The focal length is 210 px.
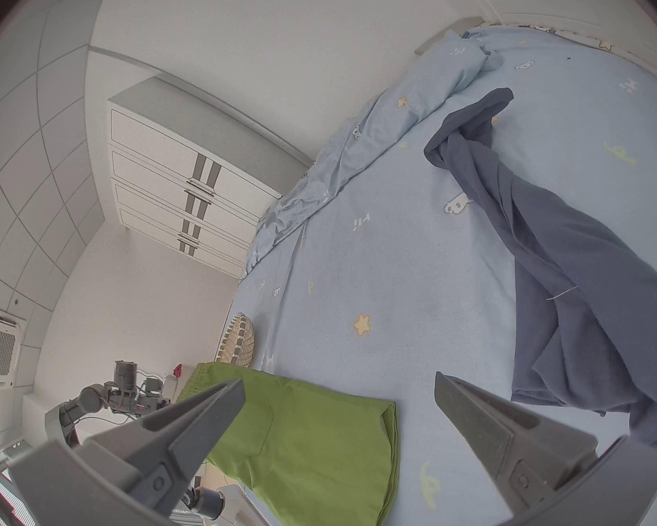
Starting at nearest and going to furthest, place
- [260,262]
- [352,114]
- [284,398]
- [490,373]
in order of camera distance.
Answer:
[490,373]
[284,398]
[260,262]
[352,114]

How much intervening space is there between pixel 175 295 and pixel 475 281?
349.6cm

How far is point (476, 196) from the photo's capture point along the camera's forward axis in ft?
0.74

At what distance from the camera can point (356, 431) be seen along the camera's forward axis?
8.55 inches

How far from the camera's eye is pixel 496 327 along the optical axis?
160mm

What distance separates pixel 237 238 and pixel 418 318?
193.3 centimetres

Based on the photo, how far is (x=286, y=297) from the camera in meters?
0.61

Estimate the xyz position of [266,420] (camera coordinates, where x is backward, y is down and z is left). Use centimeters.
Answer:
(-35.0, 32.5, 13.4)

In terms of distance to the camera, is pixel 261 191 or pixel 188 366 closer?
pixel 261 191

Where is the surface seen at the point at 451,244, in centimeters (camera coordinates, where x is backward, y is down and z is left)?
(-25.0, -2.8, -16.4)

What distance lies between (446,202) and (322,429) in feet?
1.31

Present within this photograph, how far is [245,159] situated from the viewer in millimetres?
1323

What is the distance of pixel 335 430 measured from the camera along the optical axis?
0.792 ft

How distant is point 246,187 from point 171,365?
112.97 inches

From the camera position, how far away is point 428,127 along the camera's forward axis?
418mm

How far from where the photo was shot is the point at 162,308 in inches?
99.14

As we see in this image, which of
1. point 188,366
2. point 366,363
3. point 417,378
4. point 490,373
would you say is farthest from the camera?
point 188,366

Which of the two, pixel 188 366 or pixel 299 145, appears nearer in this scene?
pixel 299 145

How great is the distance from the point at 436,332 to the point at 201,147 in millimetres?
1564

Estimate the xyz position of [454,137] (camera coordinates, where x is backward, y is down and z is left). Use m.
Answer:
(-0.255, -0.192, -0.187)

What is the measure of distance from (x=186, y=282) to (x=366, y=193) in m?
3.08

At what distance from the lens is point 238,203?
1.51m

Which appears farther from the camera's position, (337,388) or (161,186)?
(161,186)
